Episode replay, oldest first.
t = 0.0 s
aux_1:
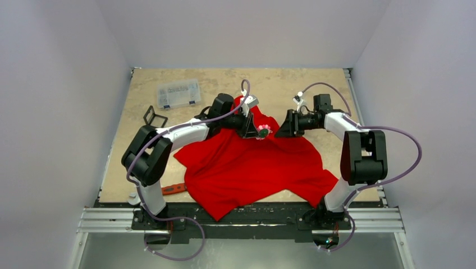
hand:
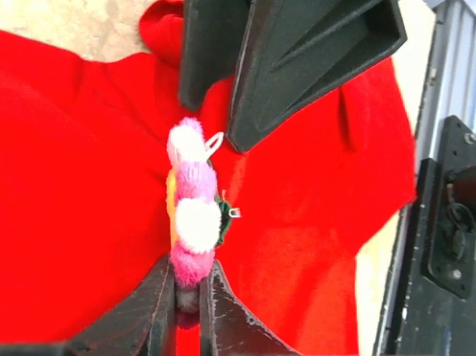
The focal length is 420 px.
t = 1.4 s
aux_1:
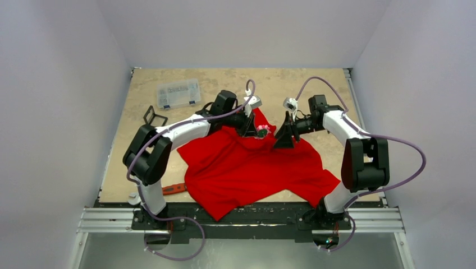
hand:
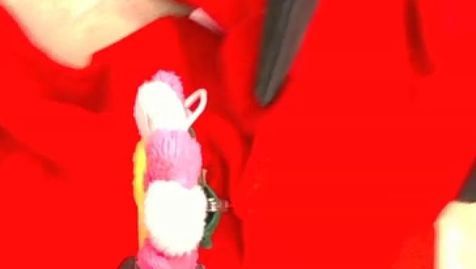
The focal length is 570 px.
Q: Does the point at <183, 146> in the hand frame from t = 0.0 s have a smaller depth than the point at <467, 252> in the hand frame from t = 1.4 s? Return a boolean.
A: True
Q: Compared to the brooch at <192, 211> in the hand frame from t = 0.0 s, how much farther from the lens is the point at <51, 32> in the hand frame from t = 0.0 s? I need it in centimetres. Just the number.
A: 14.2
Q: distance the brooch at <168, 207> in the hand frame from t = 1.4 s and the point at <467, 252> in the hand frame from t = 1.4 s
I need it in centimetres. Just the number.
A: 30.3
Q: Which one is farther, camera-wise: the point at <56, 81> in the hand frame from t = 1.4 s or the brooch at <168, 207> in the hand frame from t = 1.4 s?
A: point at <56, 81> in the hand frame from t = 1.4 s
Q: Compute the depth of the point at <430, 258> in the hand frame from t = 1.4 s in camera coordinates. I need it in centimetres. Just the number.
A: 33.8
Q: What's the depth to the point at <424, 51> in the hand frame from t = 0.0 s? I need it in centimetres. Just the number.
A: 51.9
